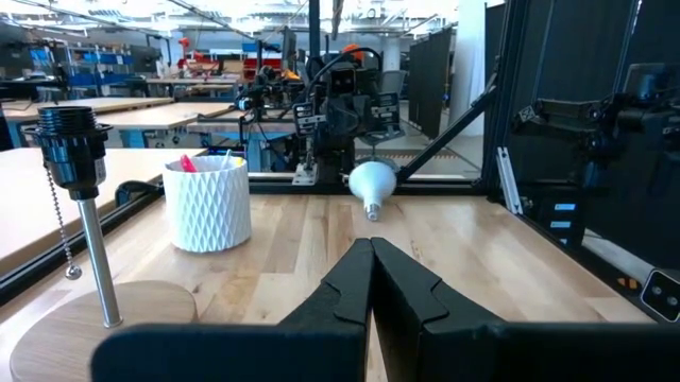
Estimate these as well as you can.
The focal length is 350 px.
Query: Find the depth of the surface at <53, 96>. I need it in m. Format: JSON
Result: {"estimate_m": 3.434}
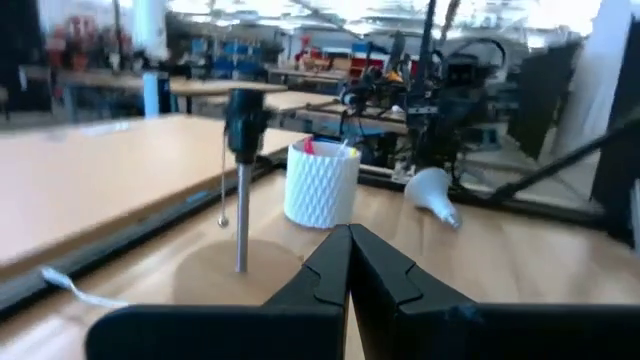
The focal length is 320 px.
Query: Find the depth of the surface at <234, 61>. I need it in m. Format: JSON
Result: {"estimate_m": 4.693}
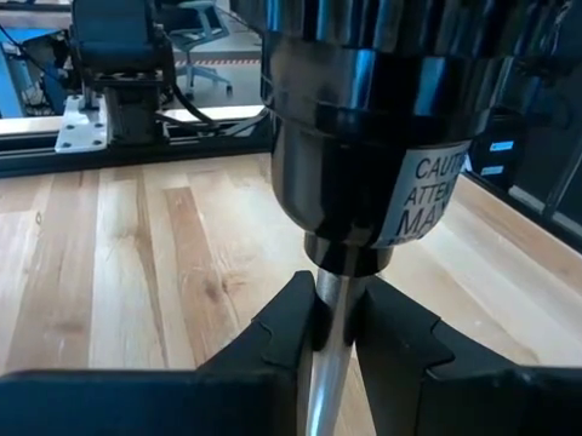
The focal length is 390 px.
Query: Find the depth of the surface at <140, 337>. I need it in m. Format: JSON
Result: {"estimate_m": 0.245}
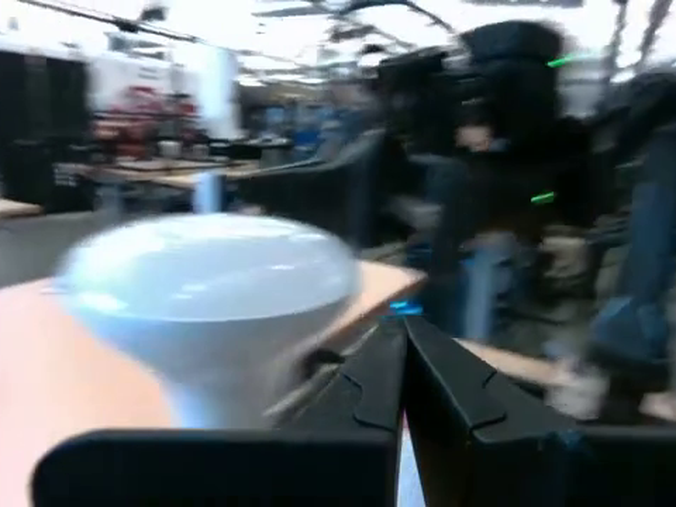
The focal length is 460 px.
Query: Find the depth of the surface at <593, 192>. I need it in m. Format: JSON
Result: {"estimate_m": 0.293}
